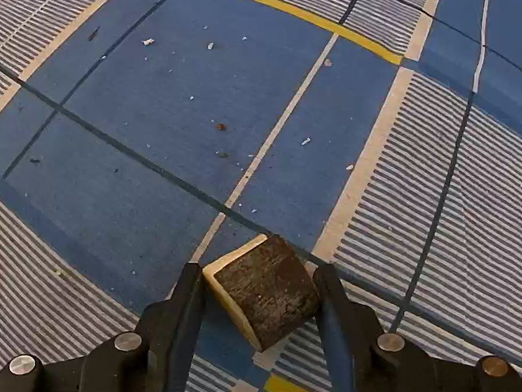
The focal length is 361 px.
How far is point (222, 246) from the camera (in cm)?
12.9
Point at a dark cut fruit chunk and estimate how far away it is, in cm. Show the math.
Position in the image: (267, 296)
Edges: (227, 313), (304, 263)
Apparent size = √((304 − 227)² + (313 − 263)²) = 92 px
True size ≈ 2.6 cm
Depth = focal length × true size ÷ apparent size = 361 × 2.6 ÷ 92 = 10.2 cm
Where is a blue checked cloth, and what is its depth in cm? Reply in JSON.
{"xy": [178, 96], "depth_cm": 15.4}
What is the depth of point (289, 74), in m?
0.160
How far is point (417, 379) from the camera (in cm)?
6.4
